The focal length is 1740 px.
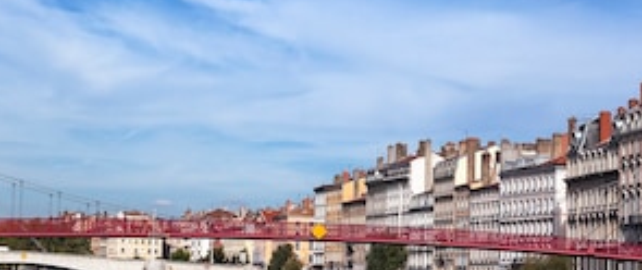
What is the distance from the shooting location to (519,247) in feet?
249

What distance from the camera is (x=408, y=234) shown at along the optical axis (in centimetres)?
7802

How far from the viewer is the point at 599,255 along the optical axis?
74615 mm

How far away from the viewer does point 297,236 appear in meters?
74.8

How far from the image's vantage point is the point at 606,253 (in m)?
74.7

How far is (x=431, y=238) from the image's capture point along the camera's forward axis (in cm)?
7678

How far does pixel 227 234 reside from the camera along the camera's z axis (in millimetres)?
76270
